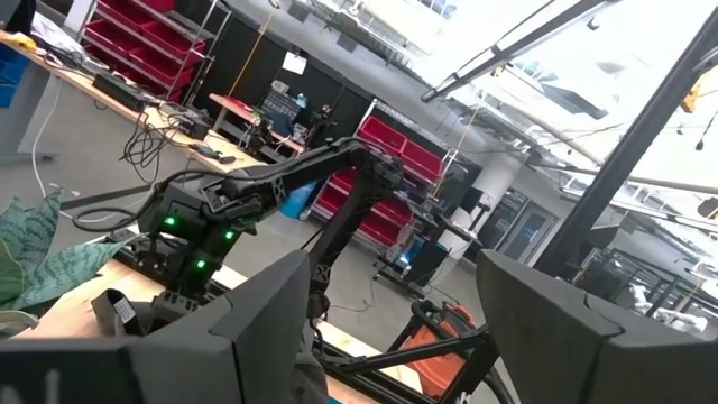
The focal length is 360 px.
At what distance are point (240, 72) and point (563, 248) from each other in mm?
4911

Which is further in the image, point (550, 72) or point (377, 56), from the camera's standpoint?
point (377, 56)

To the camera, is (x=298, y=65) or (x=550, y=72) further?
(x=298, y=65)

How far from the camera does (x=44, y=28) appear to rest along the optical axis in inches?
82.67

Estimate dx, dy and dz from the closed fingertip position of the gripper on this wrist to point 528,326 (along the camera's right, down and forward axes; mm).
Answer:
(27, 7, -30)

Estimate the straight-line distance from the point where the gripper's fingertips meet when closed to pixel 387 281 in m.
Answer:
4.286

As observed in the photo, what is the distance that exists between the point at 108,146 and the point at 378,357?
360.4cm

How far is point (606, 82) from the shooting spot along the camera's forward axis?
3621 mm

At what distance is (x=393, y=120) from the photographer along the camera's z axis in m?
4.842

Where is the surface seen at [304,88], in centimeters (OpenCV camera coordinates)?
(-76.8, -156.7, 485.4)

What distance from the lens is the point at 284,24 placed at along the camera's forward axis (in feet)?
16.190

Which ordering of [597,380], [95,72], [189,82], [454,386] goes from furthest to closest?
[189,82] > [95,72] > [454,386] > [597,380]

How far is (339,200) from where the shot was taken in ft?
15.230

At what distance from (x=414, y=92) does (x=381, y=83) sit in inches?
18.57

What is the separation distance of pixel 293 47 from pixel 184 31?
1.324m

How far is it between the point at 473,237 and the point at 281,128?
276.7 cm

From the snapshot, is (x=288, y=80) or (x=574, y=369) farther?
(x=288, y=80)

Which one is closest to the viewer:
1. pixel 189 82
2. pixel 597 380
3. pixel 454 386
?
pixel 597 380

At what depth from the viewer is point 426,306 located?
2.723 metres

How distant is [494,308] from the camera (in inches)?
3.72

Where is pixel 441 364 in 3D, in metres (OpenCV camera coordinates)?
(0.510, 1.021, 2.323)

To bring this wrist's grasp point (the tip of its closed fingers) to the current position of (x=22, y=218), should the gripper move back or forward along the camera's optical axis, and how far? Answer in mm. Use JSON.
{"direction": "forward", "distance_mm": 223}

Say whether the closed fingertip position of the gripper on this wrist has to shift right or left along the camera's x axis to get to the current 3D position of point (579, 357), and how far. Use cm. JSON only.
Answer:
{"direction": "right", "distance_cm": 2.9}

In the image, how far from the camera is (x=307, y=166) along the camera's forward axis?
570 mm

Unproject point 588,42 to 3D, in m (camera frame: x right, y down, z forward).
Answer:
(2.099, -1.513, 3.332)

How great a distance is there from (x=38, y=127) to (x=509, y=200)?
16.559 ft

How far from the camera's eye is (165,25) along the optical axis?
4.384 meters
